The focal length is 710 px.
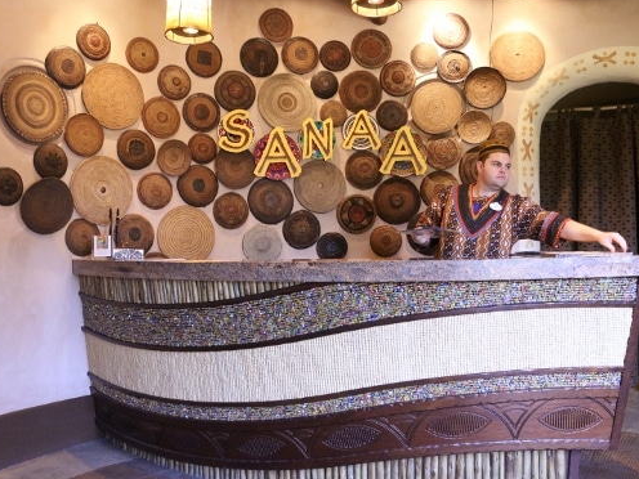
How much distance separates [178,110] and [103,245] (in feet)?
3.54

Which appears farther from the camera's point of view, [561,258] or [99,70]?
[99,70]

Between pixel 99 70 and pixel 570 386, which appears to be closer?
pixel 570 386

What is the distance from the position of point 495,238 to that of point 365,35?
2066 millimetres

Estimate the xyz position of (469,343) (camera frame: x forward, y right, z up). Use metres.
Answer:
(2.85, 0.60, -0.41)

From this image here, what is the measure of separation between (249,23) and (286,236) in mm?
1483

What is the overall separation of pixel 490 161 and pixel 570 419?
148 cm

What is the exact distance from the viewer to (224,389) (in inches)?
131

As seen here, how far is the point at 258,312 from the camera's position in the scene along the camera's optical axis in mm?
3164

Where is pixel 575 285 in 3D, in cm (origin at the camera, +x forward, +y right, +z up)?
(281, 100, -18)

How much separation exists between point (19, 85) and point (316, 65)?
203 centimetres

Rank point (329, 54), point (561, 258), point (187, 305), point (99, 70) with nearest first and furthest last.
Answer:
point (561, 258) → point (187, 305) → point (99, 70) → point (329, 54)

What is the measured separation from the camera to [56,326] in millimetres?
4104

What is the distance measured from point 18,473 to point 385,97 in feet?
11.1

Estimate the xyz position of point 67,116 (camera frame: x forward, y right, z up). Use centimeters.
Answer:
(413, -147, 72)

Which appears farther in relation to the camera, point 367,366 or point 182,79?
point 182,79

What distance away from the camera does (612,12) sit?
5040mm

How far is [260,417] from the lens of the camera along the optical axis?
10.6 ft

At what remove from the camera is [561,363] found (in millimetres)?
2858

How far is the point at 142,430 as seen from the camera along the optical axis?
149 inches

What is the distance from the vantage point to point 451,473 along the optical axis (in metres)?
2.98

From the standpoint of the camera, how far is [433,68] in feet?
17.1

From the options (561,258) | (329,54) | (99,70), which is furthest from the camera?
(329,54)
